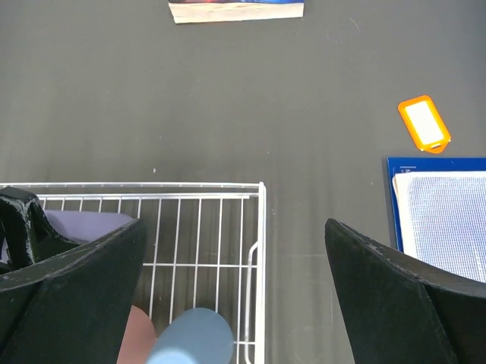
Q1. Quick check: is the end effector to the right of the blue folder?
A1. no

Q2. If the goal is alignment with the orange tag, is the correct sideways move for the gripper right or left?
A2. right

